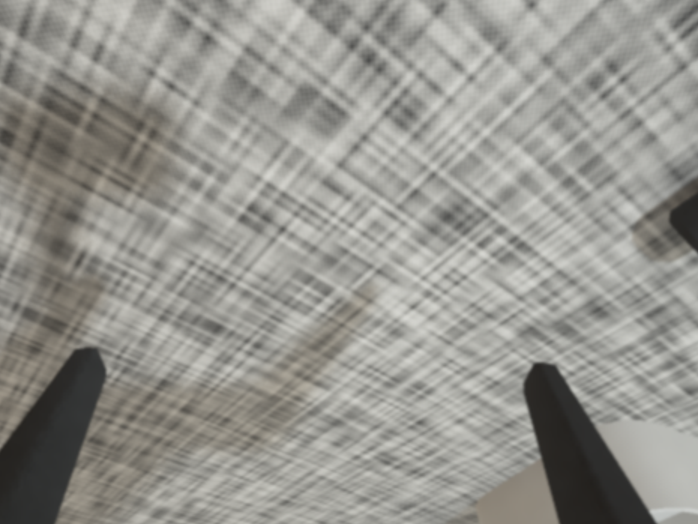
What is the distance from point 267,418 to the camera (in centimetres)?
27.9

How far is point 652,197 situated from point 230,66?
15.8cm

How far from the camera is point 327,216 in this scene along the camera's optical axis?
0.623 feet

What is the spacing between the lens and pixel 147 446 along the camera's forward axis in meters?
0.296

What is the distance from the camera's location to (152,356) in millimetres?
241

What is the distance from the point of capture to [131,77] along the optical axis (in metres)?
0.153

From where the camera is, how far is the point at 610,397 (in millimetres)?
273

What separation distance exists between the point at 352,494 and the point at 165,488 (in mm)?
131

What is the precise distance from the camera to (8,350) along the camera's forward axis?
0.234 meters

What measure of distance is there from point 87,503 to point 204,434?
14.0 cm

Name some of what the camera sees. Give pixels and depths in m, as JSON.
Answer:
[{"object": "tray", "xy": [664, 485], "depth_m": 0.260}]

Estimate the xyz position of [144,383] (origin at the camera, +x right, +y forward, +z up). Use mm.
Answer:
(-109, 255, -65)

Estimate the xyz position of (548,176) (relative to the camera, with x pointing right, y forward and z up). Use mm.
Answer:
(72, 182, 31)

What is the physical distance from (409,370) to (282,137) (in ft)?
0.461

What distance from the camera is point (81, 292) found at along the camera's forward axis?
211mm
